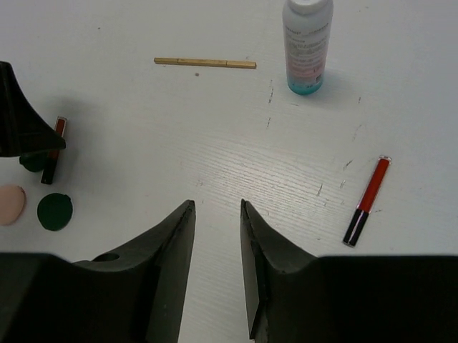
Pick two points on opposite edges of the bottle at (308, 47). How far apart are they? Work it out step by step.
Physical size ≈ 4.1 cm
Edge pixels: (285, 47), (327, 47)
Size in pixels = 327 - 285 = 42 px
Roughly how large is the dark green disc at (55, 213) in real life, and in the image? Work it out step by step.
Physical size ≈ 5.2 cm
Edge pixels: (55, 193), (55, 230)
Size in pixels = 230 - 193 = 37 px
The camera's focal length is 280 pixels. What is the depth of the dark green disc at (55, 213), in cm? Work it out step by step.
Depth = focal length × physical size / size in pixels = 280 × 5.2 / 37 = 39.4 cm
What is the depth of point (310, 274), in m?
0.037
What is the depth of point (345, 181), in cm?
31.5
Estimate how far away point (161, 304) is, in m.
0.078
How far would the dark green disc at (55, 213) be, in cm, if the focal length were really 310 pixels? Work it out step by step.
Depth = focal length × physical size / size in pixels = 310 × 5.2 / 37 = 43.6 cm
